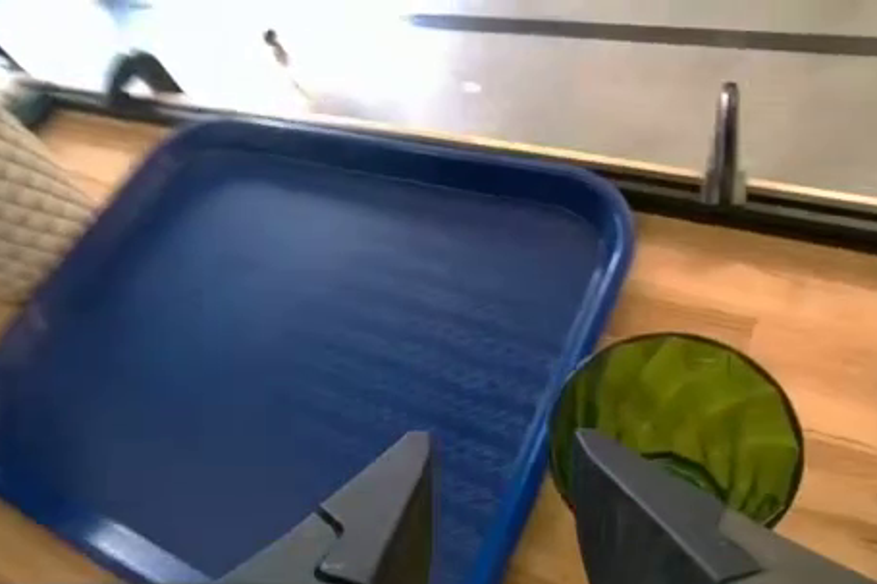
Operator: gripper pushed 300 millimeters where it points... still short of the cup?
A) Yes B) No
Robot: B)
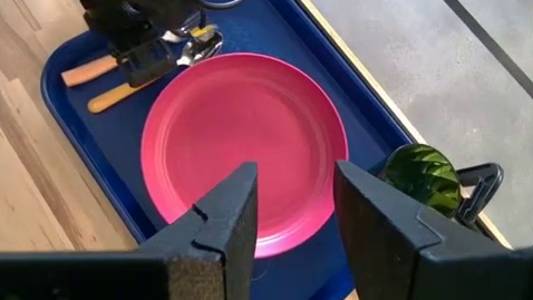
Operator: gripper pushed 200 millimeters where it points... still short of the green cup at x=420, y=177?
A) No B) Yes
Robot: B)
